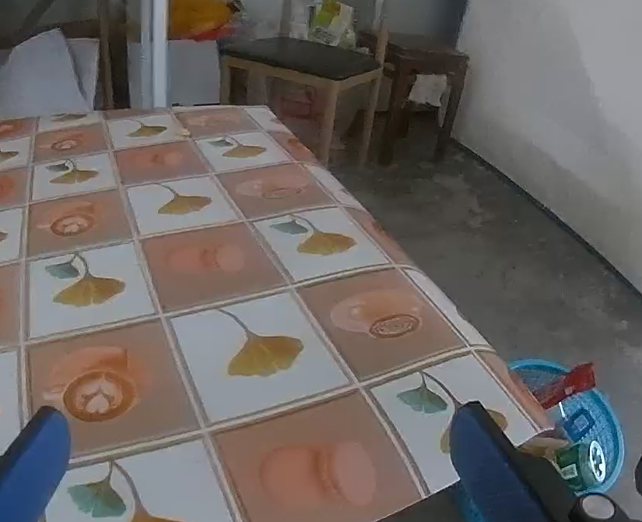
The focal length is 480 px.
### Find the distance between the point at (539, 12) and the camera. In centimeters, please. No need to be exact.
150 centimeters.

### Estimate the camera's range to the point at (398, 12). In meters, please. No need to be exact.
Somewhere near 1.87 meters.

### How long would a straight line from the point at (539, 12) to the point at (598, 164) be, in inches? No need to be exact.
Just about 24 inches.

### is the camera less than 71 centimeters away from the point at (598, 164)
no

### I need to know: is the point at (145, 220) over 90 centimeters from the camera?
no

